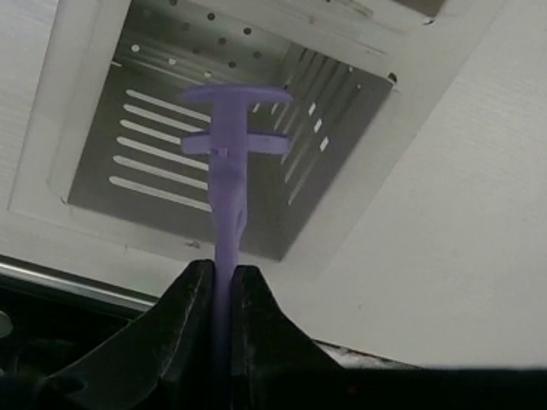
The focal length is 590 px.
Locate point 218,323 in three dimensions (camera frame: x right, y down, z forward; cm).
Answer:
(-1.2, 2.5, 12.2)

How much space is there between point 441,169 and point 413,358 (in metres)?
0.17

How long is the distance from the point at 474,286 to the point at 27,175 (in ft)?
1.06

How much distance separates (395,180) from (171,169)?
0.17 metres

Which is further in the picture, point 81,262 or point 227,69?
point 81,262

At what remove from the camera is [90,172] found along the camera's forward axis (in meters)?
0.19

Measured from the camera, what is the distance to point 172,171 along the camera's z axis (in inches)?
8.41

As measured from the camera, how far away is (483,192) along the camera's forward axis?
355 mm

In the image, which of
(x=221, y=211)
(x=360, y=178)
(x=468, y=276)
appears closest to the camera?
(x=221, y=211)

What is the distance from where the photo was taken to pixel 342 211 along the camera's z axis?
188 mm

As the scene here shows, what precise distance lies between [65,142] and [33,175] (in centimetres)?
1.6

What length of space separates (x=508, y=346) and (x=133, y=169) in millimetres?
355

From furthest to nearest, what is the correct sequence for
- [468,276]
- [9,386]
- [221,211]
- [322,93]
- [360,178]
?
[468,276] > [322,93] > [360,178] > [221,211] > [9,386]

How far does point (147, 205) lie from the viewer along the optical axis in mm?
192

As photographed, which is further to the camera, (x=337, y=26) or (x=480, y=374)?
(x=337, y=26)

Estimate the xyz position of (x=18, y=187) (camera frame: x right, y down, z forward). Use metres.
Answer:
(-0.076, -0.005, 0.171)

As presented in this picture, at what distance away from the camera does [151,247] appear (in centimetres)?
19.0

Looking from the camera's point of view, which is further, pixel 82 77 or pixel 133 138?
pixel 133 138

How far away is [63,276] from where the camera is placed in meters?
0.37

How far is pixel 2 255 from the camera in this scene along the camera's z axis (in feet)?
1.16

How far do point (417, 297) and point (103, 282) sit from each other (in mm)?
211

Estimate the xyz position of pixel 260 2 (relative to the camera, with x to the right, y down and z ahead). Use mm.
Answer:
(-3, -50, 144)

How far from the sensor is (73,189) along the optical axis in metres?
0.18
